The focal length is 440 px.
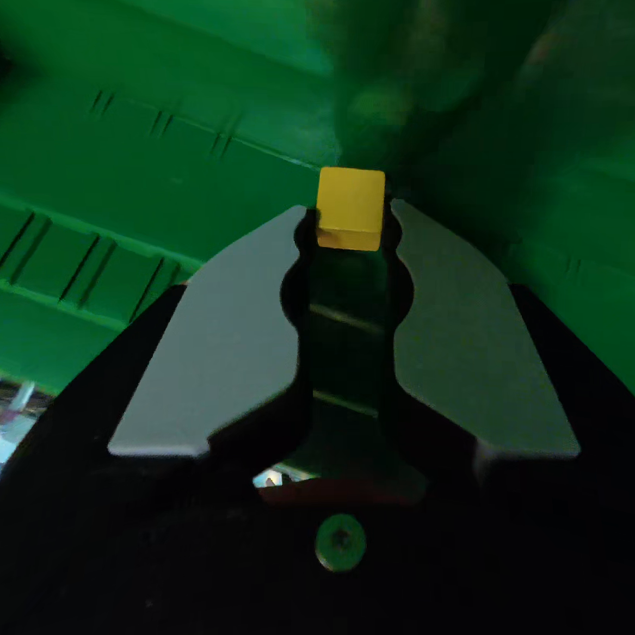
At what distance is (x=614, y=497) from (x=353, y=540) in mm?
35

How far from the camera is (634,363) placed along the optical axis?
0.146m

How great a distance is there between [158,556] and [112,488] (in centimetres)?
1.5

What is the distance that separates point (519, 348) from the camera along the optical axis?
0.078 metres

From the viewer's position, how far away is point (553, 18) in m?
0.072

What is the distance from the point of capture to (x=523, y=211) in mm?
136

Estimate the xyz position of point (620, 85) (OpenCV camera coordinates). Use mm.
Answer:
(64, -50, 81)

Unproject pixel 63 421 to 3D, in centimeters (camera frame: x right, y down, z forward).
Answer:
(-3.8, 1.4, 7.5)

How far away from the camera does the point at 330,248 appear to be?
0.151 meters

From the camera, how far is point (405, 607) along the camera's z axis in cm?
5.0

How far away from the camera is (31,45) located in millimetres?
141

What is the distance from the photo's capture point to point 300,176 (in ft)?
0.499

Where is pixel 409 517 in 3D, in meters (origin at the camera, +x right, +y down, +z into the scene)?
(0.011, 0.022, 0.056)

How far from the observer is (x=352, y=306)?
14.9cm
